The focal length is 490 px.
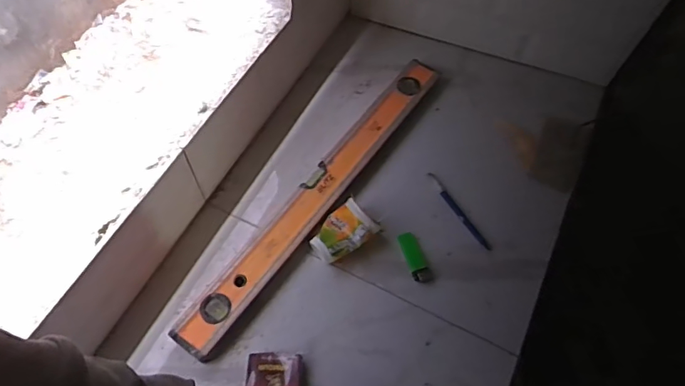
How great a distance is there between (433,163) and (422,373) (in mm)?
315

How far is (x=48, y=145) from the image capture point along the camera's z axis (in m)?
1.882

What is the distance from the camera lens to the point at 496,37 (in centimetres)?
86.1

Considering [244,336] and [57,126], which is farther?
[57,126]

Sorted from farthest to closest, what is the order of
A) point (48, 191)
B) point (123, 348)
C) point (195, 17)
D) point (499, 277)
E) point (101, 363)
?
1. point (195, 17)
2. point (48, 191)
3. point (499, 277)
4. point (123, 348)
5. point (101, 363)

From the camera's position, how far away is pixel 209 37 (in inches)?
81.55

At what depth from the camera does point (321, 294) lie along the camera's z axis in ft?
2.245

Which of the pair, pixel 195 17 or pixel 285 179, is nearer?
pixel 285 179

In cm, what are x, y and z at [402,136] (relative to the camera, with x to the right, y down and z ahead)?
(9.8, -9.2, 80.0)

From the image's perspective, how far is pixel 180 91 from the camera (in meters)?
1.920

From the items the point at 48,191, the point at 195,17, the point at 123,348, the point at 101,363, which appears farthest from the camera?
the point at 195,17

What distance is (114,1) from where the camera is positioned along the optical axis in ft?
6.811

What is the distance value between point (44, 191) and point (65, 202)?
0.281 ft

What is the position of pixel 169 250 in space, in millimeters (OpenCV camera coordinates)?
(-248, 83, 704)

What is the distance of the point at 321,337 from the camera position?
0.662 m

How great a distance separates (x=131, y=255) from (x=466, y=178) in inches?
19.29

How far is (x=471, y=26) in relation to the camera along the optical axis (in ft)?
2.852

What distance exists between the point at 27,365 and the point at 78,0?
6.946 ft

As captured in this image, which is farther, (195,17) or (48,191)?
(195,17)

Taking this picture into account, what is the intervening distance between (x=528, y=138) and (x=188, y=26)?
5.845ft

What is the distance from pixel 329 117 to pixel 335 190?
0.171 meters

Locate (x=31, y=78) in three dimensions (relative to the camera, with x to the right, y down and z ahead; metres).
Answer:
(-1.205, -0.445, 1.904)

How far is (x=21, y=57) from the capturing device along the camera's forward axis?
1849mm
